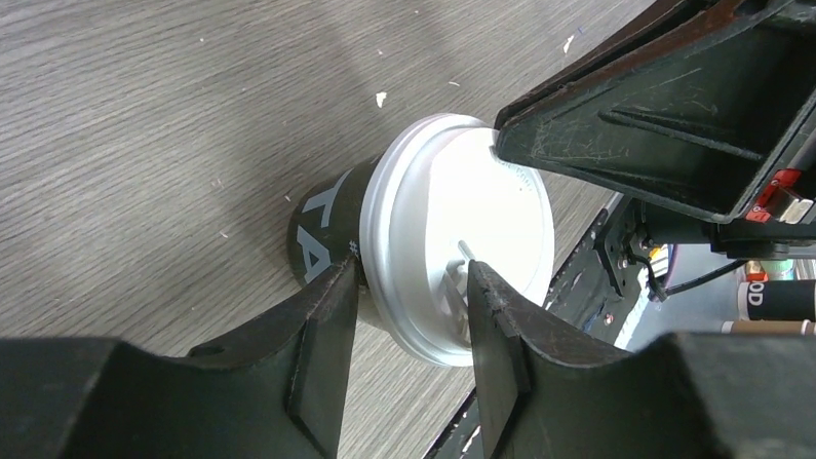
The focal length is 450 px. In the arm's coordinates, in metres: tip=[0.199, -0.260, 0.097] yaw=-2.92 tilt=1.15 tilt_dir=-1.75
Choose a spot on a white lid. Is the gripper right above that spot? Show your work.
White lid: at (455, 204)
Spot straight below the gripper: (410, 268)
Error right in the picture ~ 0.007 m
Error up in the picture ~ 0.021 m
Picture right, in the arm's axes = (cos(yaw), sin(yaw)) = (cos(-2.92), sin(-2.92)) = (-0.976, -0.220)
Picture up, in the arm's axes = (-sin(yaw), cos(yaw)) = (0.220, -0.976)
Move = error right * picture right + error up * picture up = 0.007 * (-0.976, -0.220) + 0.021 * (0.220, -0.976) = (-0.002, -0.022) m
Target = tip + move = (0.199, -0.260) + (-0.002, -0.022) = (0.197, -0.282) m
Distance to move = sqrt((-0.002)**2 + (-0.022)**2) = 0.022 m
Lined up (within 0.02 m)? 0.022 >= 0.02, so no
